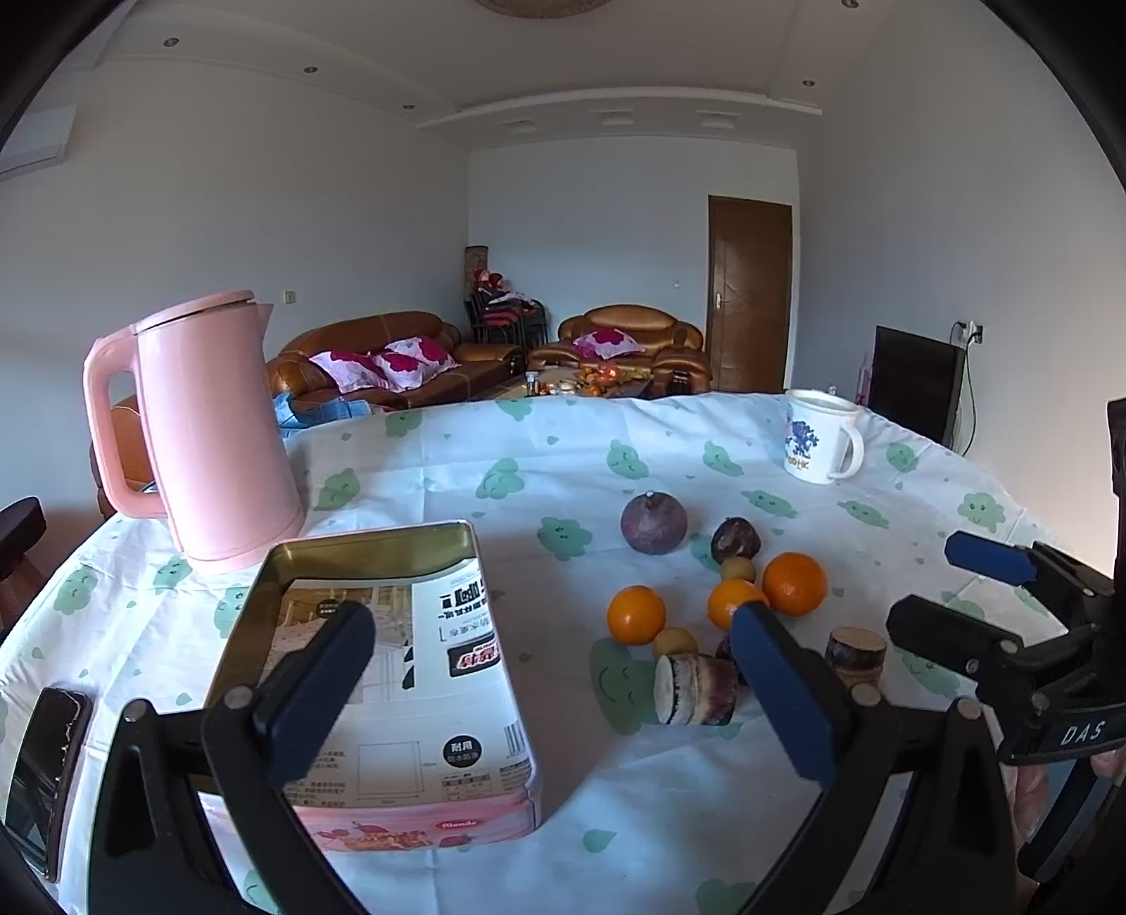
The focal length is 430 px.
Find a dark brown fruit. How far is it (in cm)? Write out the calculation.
Pixel: (654, 522)
Edge pixels: (620, 522), (687, 522)
Size in pixels = 687 - 620 = 67 px
Real size ~ 5.2 cm
Distance from the camera = focal length * real size / size in pixels = 430 * 5.2 / 67 = 33.4 cm
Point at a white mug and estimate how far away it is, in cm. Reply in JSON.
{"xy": [823, 430], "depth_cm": 41.9}
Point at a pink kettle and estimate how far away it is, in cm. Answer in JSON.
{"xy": [229, 500], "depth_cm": 28.7}
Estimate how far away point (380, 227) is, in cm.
298.7
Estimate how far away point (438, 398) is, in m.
2.580
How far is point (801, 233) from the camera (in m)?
3.224
